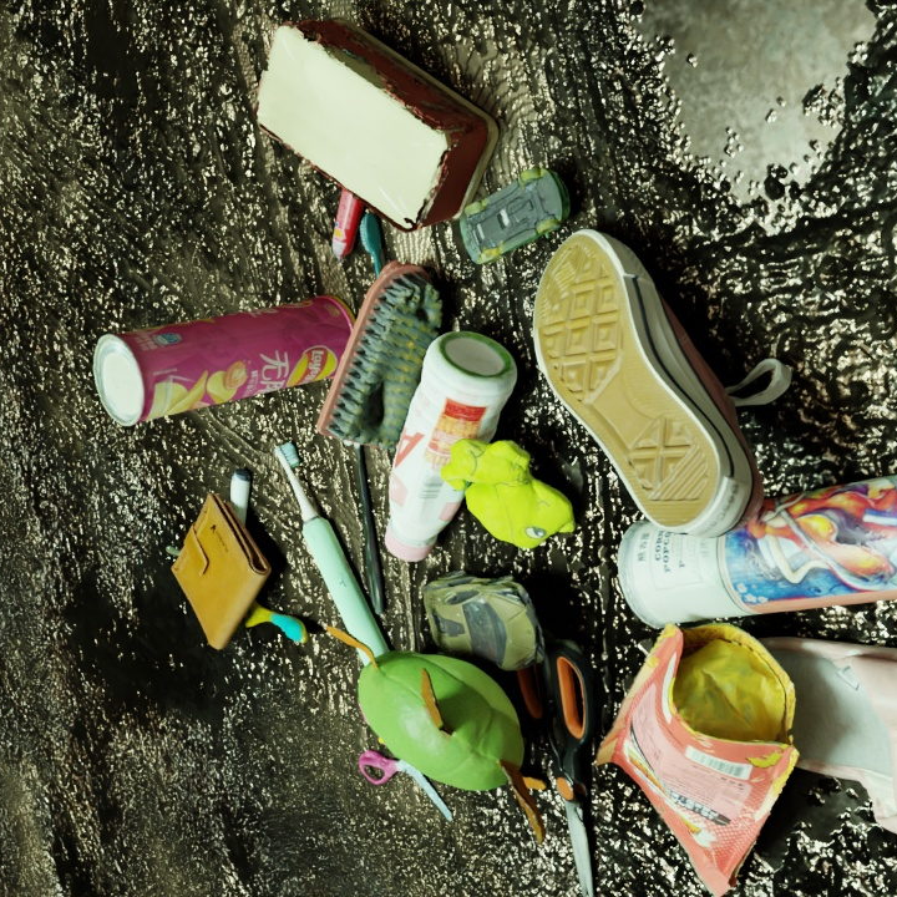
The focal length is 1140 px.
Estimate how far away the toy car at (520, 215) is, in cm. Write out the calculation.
Opposite edges: (462, 244), (567, 192)
Physical size across the view ≈ 8.1 cm
Size in pixels = sqrt((567 - 462)^2 + (244 - 192)^2) = 117 px
Depth = focal length * physical size / size in pixels = 1140 * 8.1 / 117 = 78.9 cm
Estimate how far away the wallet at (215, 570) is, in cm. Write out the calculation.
Opposite edges: (212, 493), (220, 649)
Physical size across the view ≈ 15.6 cm
Size in pixels = sqrt((220 - 212)^2 + (649 - 493)^2) = 156 px
Depth = focal length * physical size / size in pixels = 1140 * 15.6 / 156 = 114.0 cm
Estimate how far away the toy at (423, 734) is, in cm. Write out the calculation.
Opposite edges: (326, 628), (543, 840)
Physical size across the view ≈ 23.3 cm
Size in pixels = sqrt((543 - 326)^2 + (840 - 628)^2) = 303 px
Depth = focal length * physical size / size in pixels = 1140 * 23.3 / 303 = 87.7 cm
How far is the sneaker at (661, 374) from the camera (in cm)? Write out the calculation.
Opposite edges: (532, 310), (760, 483)
Physical size across the view ≈ 17.6 cm
Size in pixels = sqrt((760 - 532)^2 + (483 - 310)^2) = 286 px
Depth = focal length * physical size / size in pixels = 1140 * 17.6 / 286 = 70.2 cm
